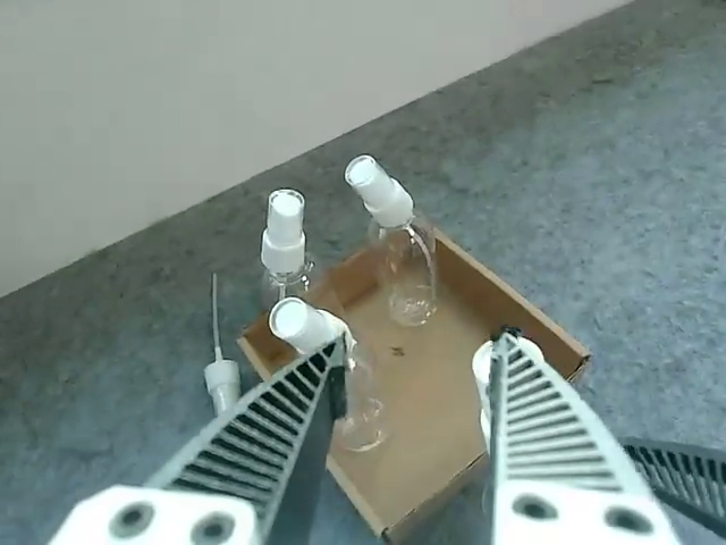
The camera's distance to the pale wall seen at <171, 102> comes out to 40.6 centimeters.
In camera coordinates, pixel <313, 162> has a depth of 48.4 centimeters.
The estimated depth of pixel <703, 32> from the camera is 51.6 centimeters.
Pixel <220, 408> appears at a camera distance of 32.7 centimeters.
Of pixel <360, 124> and pixel <530, 178>, the more distant from the viewpoint is pixel <360, 124>.
Pixel <550, 196> sits 41.3 centimeters from the camera.
Pixel <450, 449> sits 30.3 centimeters from the camera.
